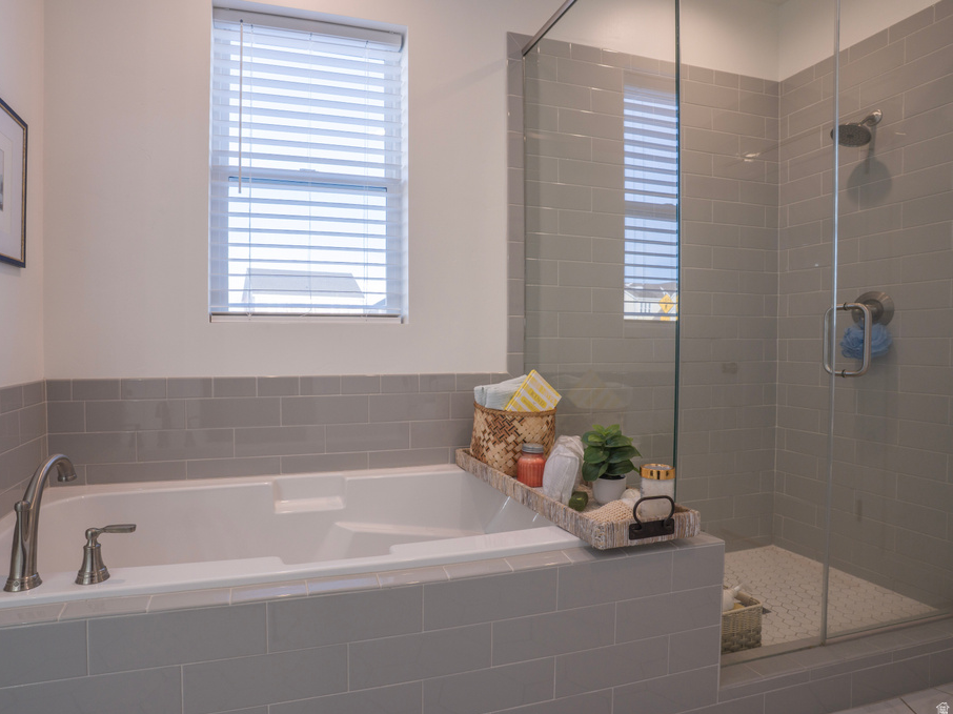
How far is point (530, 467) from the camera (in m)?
1.565
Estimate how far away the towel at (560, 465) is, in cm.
148.6
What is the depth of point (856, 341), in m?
1.875
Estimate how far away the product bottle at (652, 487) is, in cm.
131.8
